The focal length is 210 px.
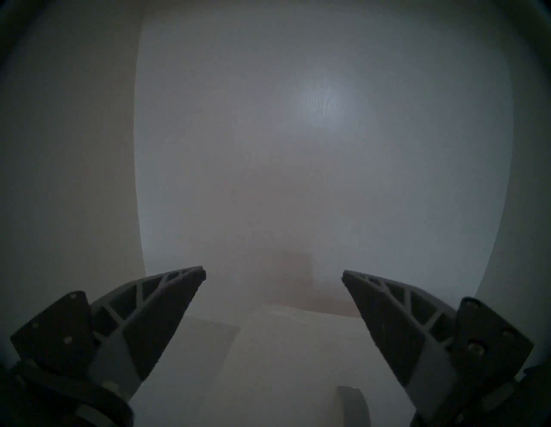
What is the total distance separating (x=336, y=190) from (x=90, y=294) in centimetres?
60.4

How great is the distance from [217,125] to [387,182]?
39.8 cm

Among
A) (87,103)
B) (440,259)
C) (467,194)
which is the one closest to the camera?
(87,103)

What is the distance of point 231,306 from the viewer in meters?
0.572

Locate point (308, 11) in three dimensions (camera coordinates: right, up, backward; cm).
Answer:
(7.4, 42.5, -37.1)

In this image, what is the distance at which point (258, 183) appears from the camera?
480 millimetres

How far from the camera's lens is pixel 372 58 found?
1.254ft

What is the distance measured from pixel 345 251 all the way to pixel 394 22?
52.6cm

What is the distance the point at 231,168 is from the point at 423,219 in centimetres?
45.8

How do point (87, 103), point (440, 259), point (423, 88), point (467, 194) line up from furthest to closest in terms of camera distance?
point (440, 259) → point (467, 194) → point (423, 88) → point (87, 103)

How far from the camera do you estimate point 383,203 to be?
0.453m

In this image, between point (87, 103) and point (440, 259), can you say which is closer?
point (87, 103)

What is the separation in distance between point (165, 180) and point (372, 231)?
0.518 m

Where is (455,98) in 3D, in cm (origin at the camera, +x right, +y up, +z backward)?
(39.5, 24.9, -37.1)

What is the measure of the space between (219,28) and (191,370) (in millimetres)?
782

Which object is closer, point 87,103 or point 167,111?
point 87,103

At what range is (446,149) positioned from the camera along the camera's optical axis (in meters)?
0.403

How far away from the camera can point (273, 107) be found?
0.435 metres

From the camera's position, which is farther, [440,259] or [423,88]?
[440,259]

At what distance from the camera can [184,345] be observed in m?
0.500

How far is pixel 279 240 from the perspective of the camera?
50.7 centimetres

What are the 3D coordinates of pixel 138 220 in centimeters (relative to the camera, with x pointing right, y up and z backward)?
(-37.5, -2.3, -55.0)

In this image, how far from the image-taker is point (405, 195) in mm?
442
